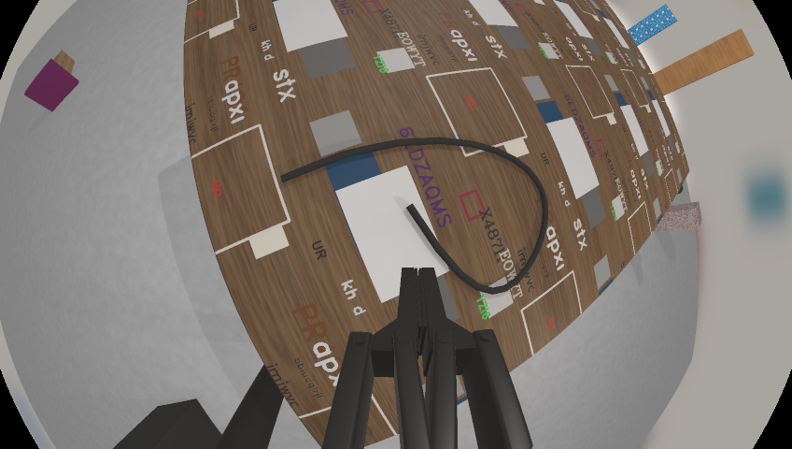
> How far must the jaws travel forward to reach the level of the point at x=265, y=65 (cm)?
About 15.6 cm, forward only.
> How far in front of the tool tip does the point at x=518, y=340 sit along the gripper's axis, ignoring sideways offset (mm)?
About 37 mm, forward only.
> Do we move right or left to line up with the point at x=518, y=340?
Right, no doubt.
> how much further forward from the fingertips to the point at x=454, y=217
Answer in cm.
Close to 9.8 cm.
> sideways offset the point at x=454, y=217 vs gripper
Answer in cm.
I'd say 3.9 cm to the right.
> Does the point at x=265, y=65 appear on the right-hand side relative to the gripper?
no
